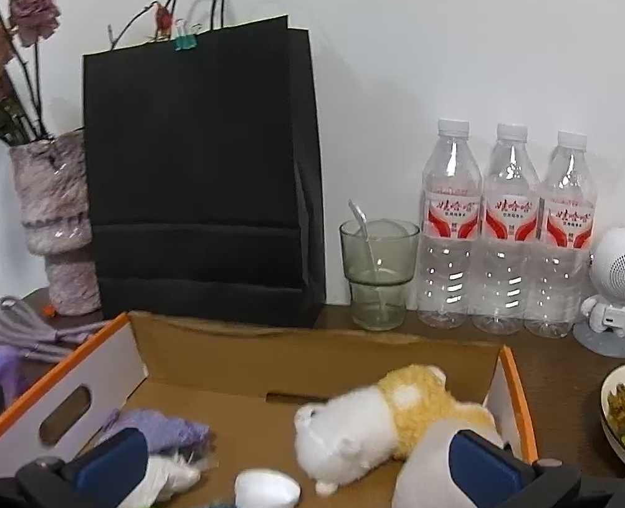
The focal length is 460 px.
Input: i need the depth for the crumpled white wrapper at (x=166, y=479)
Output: It's about 25.2 centimetres away.
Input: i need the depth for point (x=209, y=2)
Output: It's about 49.8 centimetres away.
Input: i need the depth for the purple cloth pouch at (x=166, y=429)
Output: It's about 31.1 centimetres away.
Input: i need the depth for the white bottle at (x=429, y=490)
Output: It's about 18.6 centimetres away.
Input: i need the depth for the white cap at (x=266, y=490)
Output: It's about 25.9 centimetres away.
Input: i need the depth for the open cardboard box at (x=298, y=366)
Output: It's about 37.0 centimetres away.
